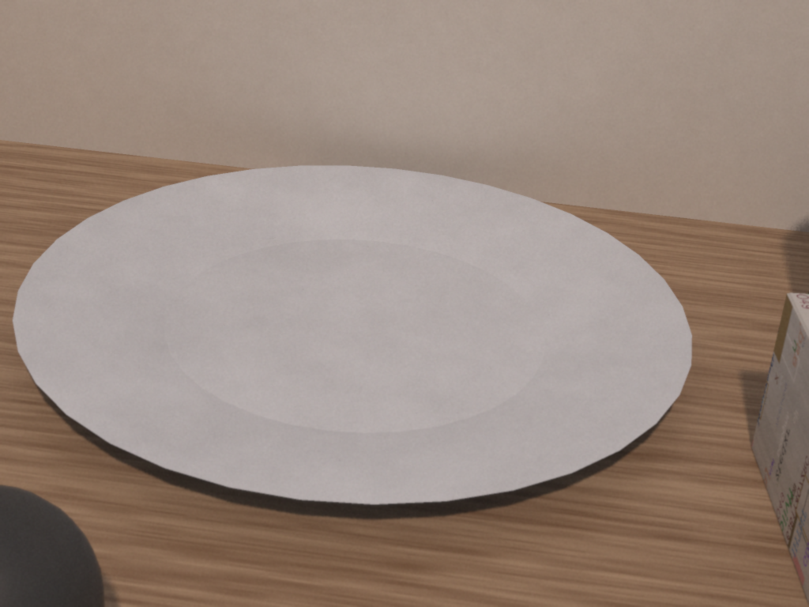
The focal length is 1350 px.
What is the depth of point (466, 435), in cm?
45.7
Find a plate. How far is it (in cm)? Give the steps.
Position in the image: (352, 334)
Endpoints: (14, 312), (690, 356)
Apparent size = sqrt((690 - 14)**2 + (356 - 312)**2) = 677 px
Physical size ~ 24.8 cm
Depth = focal length * physical size / apparent size = 1350 * 24.8 / 677 = 49.5 cm
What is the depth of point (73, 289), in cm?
51.7
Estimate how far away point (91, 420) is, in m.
0.438
